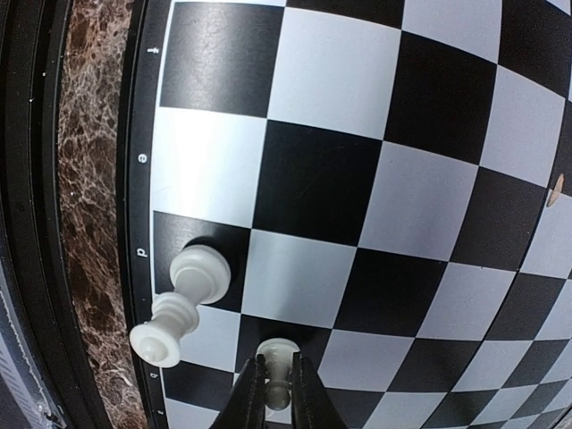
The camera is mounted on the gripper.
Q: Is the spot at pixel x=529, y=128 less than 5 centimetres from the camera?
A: No.
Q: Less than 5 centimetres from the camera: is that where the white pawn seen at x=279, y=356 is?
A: No.
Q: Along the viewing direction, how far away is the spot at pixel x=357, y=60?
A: 7.1 centimetres.
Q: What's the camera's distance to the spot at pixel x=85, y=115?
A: 9.8 centimetres.
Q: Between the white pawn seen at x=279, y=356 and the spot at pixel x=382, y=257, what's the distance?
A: 4.6 centimetres.
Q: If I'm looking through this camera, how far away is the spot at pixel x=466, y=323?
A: 9.4 centimetres.
